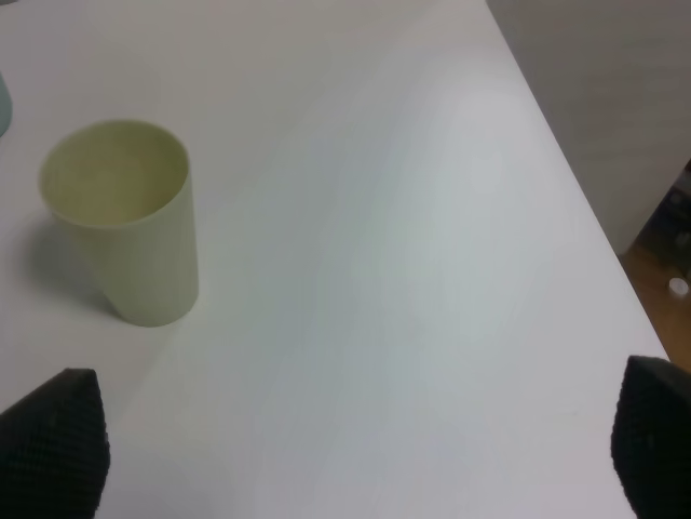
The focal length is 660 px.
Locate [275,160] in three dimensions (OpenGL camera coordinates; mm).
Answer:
(-53, 73, -484)

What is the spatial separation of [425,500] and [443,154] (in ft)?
0.868

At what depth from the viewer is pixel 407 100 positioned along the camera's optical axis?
0.542 m

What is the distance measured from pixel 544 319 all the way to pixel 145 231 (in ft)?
0.826

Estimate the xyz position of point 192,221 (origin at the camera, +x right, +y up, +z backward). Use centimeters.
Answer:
(-8.1, 2.1, -34.6)

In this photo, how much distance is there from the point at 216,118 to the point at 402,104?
0.149m

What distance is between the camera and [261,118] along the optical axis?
20.11 inches

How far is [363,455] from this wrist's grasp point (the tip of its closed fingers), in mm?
244

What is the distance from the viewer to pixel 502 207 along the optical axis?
1.564 feet

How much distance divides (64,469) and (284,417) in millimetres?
270

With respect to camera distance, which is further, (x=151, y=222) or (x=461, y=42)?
(x=461, y=42)

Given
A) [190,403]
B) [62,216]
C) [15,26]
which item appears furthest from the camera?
[15,26]

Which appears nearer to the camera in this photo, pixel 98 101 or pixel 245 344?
pixel 245 344

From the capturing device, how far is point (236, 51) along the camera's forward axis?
559 mm

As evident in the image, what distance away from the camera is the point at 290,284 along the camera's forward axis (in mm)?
416

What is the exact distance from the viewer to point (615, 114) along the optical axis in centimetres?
89.1

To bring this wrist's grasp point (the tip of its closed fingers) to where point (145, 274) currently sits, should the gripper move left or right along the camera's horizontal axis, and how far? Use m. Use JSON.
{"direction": "left", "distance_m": 0.105}

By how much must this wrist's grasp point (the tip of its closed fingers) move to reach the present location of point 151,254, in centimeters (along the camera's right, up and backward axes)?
(-9.8, 3.3, -20.1)

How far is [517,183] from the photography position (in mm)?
493

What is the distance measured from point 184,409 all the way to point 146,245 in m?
0.099

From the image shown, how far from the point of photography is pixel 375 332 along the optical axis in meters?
0.401

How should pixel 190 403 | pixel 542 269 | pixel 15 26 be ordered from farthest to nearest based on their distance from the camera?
pixel 15 26, pixel 542 269, pixel 190 403

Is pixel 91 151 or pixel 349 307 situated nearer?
pixel 91 151

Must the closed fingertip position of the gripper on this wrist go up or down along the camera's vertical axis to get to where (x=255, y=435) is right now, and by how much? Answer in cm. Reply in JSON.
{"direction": "down", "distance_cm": 6.4}

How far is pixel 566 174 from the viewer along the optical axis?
0.504m

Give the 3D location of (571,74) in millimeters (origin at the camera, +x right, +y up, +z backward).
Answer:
(278, 231, -824)

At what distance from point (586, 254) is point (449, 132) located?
14.4cm
